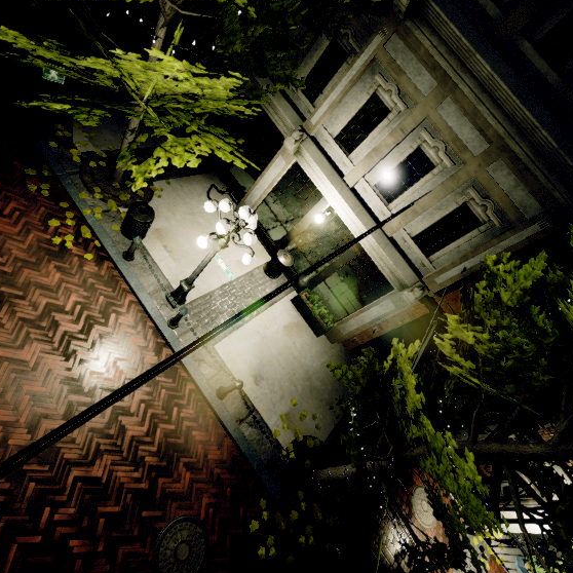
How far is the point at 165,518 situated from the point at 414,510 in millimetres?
6995

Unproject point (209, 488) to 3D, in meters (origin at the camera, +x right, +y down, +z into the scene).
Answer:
(-1.58, 4.12, 6.89)

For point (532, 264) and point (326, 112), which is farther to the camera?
point (326, 112)

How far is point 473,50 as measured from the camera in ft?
19.0

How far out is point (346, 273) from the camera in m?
9.60

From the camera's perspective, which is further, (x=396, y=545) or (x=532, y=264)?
(x=396, y=545)

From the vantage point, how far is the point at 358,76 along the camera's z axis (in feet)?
23.9

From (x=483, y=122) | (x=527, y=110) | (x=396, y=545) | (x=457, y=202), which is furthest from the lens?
(x=396, y=545)

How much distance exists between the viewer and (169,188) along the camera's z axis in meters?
9.78

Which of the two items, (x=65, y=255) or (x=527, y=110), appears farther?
(x=65, y=255)

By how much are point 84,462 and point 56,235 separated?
4810 millimetres

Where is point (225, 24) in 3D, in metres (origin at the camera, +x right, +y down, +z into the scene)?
(-0.87, -3.71, 4.46)

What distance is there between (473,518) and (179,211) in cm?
921

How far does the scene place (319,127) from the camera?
8.32 metres

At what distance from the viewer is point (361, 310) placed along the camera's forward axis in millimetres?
9579

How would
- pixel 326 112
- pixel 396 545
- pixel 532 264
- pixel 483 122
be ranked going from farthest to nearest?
pixel 396 545 → pixel 326 112 → pixel 483 122 → pixel 532 264

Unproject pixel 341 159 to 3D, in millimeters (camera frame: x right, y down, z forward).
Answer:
(1411, -3298, 8405)

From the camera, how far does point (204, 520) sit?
658 centimetres

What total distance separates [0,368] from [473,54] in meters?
10.2

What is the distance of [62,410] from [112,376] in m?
0.99

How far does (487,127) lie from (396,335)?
257 inches

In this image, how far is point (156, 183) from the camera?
9567 mm

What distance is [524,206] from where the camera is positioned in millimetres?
6547
